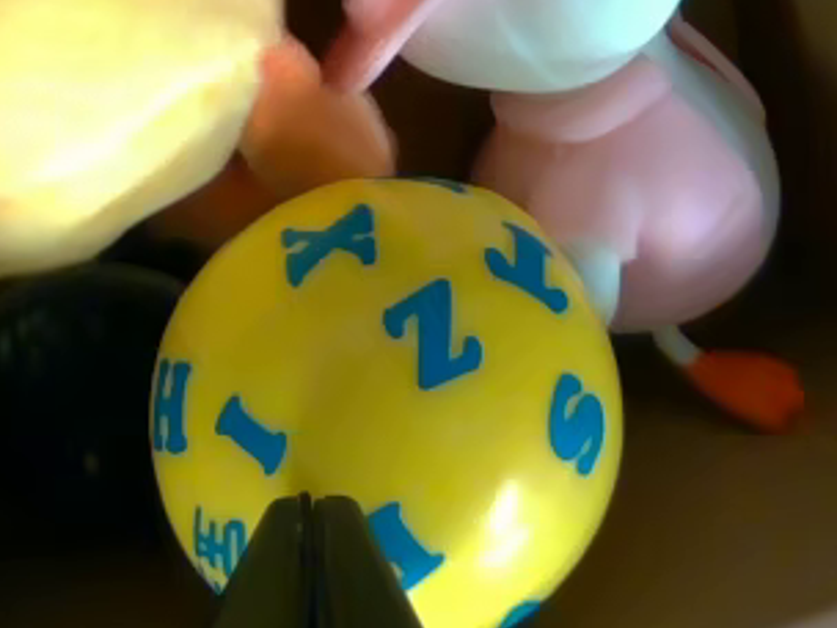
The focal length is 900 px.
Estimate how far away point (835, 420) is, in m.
0.150
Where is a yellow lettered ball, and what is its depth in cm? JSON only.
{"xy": [384, 373], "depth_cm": 10.6}
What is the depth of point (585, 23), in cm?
12.5
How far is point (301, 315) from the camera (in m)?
0.111
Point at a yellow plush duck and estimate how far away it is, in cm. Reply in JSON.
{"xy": [28, 59], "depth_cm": 10.5}
